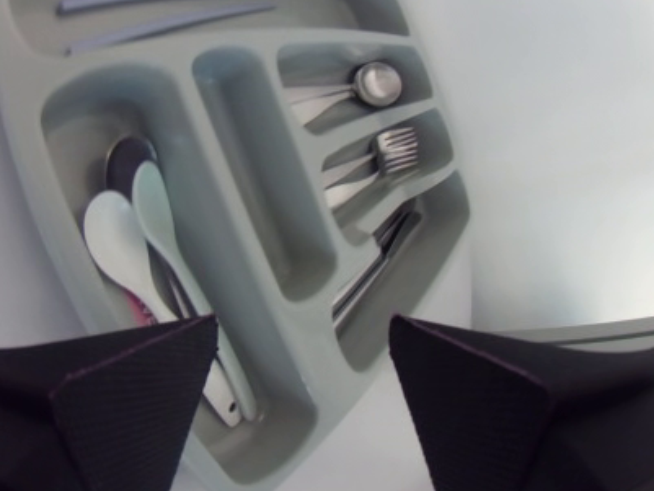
- The pale spoons located at [136, 255] from the point at [123, 300], distance?
[A] 20 millimetres
[B] 43 millimetres
[C] 9 millimetres
[D] 4 millimetres
- A
- The point at [170, 87] from the point at [237, 224], distance?
[A] 17 millimetres
[B] 40 millimetres
[C] 26 millimetres
[D] 62 millimetres
- D
- The point at [570, 80] from the point at [165, 393], distance?
[A] 306 millimetres
[B] 645 millimetres
- B
- The point at [230, 100] from the point at [276, 181], distance?
[A] 80 millimetres
[B] 48 millimetres
- B
